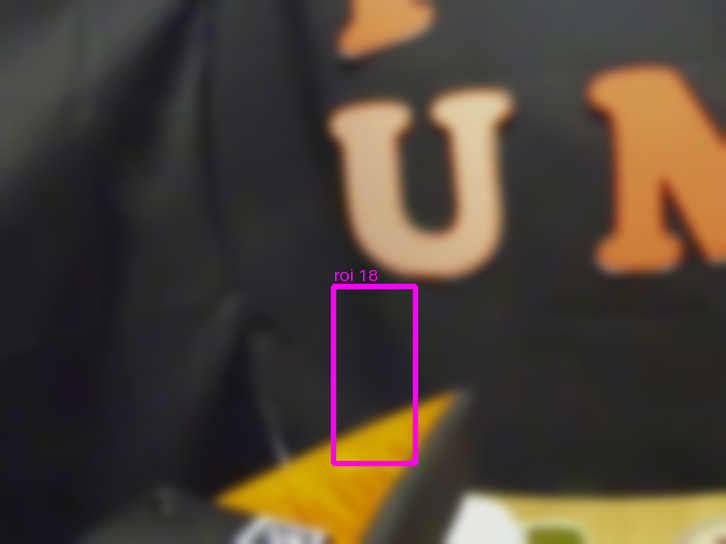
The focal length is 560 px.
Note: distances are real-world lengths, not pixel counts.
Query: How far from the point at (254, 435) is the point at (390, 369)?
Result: About 380 millimetres.
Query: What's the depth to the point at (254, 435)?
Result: About 1101 millimetres.
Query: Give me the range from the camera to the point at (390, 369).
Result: About 948 millimetres.
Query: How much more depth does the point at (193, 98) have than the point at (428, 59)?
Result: About 209 millimetres.
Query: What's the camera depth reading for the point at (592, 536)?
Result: About 611 millimetres.
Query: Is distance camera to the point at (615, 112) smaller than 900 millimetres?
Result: Yes.
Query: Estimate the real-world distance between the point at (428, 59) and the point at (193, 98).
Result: About 492 millimetres.
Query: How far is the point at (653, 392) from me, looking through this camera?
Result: About 673 millimetres.
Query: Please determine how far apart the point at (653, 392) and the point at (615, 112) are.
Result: About 448 millimetres.
